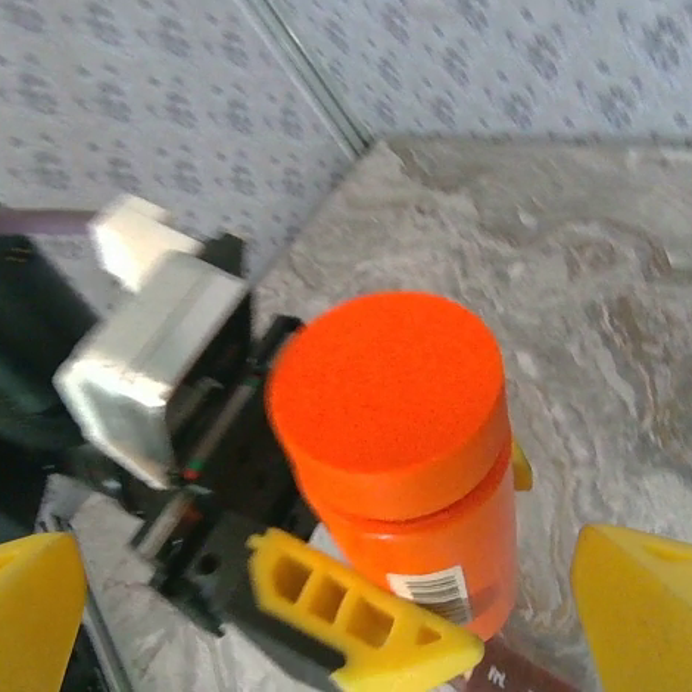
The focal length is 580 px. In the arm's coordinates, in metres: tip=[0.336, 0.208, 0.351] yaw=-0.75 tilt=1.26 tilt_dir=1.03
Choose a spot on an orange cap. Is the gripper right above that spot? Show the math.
Orange cap: at (386, 398)
Going straight down, the gripper lands: below the picture
Error right in the picture ≈ 0.010 m
Error up in the picture ≈ 0.031 m
Picture right, in the arm's axes = (cos(yaw), sin(yaw)) = (cos(-0.75), sin(-0.75)) = (0.732, -0.682)
Picture up, in the arm's axes = (-sin(yaw), cos(yaw)) = (0.682, 0.732)
Move = error right × picture right + error up × picture up = 0.010 × (0.732, -0.682) + 0.031 × (0.682, 0.732) = (0.028, 0.016) m
Goal = tip + move = (0.336, 0.208) + (0.028, 0.016) = (0.364, 0.224) m
Length of the move = √(0.028² + 0.016²) = 0.032 m
Lined up (within 0.02 m)? 0.032 ≥ 0.02, so no
